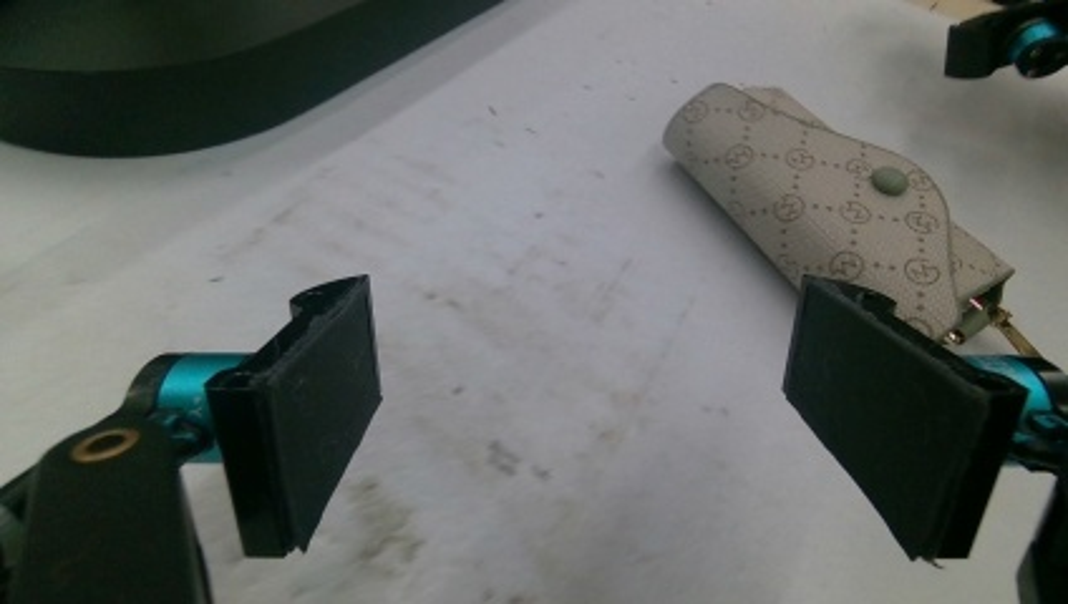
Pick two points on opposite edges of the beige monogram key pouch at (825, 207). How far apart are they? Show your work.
True size: about 11.5 cm
Edges: (669, 123), (999, 301)
Size in pixels = sqrt((999 - 669)^2 + (301 - 123)^2) = 375 px
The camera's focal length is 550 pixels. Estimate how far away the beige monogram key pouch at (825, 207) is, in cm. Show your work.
Depth = focal length * true size / size in pixels = 550 * 11.5 / 375 = 16.9 cm
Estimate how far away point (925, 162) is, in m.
0.231
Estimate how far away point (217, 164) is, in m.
0.178
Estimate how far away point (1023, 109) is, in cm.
26.9
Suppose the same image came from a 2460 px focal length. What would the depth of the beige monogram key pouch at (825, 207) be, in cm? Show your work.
Depth = focal length * true size / size in pixels = 2460 * 11.5 / 375 = 75.4 cm
